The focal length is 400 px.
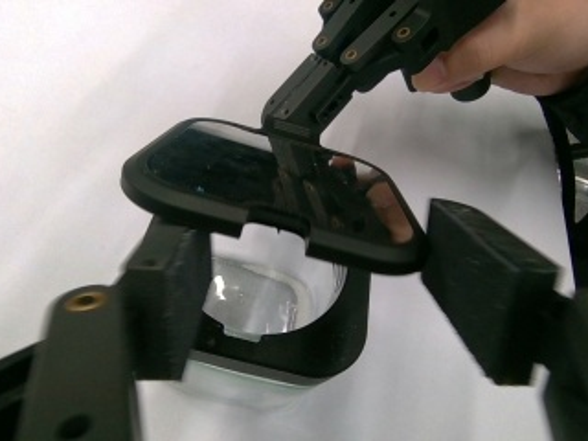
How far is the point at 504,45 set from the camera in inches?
7.03

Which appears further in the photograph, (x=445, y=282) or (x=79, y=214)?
(x=79, y=214)

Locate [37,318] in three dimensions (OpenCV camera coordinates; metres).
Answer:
(-0.117, 0.045, 0.177)

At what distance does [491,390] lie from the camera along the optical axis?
206 mm

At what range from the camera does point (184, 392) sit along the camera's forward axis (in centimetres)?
17.4

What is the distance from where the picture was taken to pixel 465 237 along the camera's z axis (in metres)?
0.09

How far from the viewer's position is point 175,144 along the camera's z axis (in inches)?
4.09

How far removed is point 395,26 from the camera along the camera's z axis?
16.6cm

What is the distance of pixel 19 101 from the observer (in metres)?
0.24

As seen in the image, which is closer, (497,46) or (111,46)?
(497,46)

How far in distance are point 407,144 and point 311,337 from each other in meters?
0.21

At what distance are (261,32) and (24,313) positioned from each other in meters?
0.27

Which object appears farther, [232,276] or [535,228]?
[535,228]

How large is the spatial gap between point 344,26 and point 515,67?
3.54 inches

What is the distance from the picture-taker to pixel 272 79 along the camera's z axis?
30.4cm

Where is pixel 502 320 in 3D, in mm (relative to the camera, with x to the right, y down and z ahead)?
(39, 19, 76)

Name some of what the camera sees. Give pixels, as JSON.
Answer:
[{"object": "clear container", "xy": [265, 304]}]

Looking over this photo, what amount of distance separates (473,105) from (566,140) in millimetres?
84
